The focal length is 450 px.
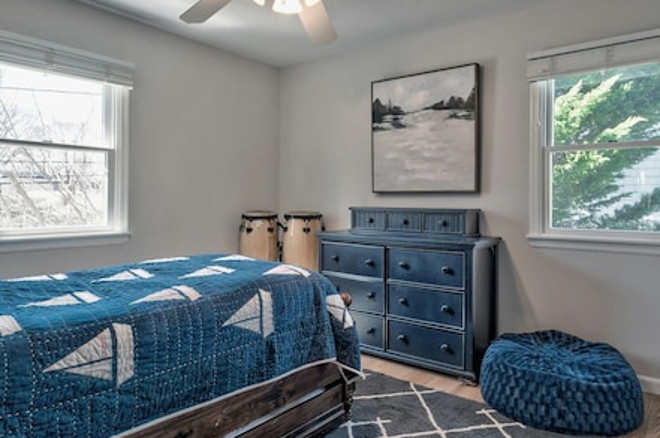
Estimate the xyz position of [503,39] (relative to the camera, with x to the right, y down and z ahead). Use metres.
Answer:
(1.22, -1.27, 2.99)

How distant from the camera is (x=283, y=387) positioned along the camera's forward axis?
202 cm

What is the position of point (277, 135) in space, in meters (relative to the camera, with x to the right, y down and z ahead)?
(-0.50, -0.84, 4.54)

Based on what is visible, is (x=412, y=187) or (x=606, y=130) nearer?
(x=606, y=130)

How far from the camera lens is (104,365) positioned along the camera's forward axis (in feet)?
5.03

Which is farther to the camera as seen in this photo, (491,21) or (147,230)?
(147,230)

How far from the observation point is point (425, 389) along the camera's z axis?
2.71 meters

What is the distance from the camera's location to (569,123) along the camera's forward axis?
2753 millimetres

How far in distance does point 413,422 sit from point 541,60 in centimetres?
233

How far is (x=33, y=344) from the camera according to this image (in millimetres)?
1412

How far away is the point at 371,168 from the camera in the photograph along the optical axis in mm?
3799

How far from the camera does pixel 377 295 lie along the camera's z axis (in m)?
3.19

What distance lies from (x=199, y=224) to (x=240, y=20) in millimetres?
1686

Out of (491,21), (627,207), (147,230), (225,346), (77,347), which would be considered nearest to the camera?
(77,347)

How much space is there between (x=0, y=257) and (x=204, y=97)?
1.82 m

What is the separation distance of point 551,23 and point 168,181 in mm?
3062

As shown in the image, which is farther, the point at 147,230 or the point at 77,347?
the point at 147,230

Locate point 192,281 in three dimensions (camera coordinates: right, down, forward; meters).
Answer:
(-0.56, 0.26, 1.99)

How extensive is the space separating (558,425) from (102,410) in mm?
1940

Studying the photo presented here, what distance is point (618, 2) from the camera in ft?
8.16

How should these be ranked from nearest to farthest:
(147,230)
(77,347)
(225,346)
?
(77,347)
(225,346)
(147,230)

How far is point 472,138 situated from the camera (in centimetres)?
315

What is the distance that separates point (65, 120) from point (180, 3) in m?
1.09
